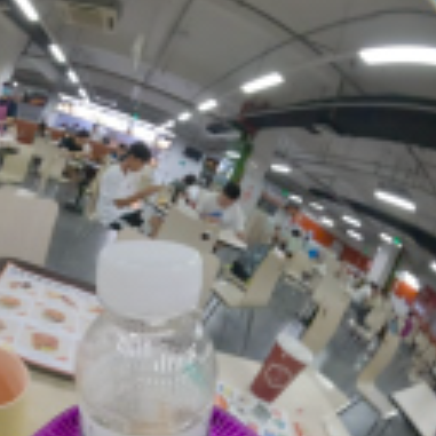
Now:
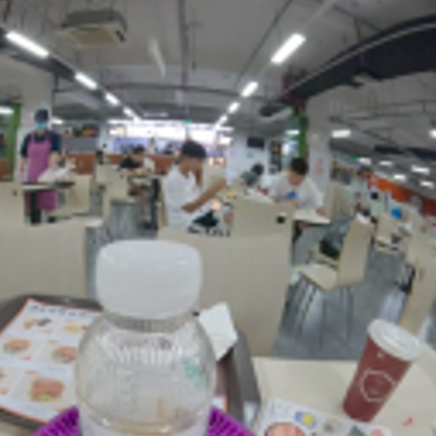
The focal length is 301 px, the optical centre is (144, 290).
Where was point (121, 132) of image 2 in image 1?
[67, 109]
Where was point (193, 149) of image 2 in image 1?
[142, 151]
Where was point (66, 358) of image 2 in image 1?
[56, 319]
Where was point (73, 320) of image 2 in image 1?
[51, 289]
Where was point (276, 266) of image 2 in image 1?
[204, 277]
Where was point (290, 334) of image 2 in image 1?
hidden
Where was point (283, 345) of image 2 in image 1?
hidden
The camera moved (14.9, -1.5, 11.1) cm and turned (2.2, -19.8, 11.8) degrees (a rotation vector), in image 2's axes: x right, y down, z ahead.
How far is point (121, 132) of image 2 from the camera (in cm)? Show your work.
Match in image 1: (67, 109)
Lens distortion: too large to triangulate
Depth by eye ≈ 714.0 cm
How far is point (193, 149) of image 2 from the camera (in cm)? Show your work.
Match in image 1: (142, 151)
Lens distortion: too large to triangulate
Depth by eye ≈ 226.4 cm
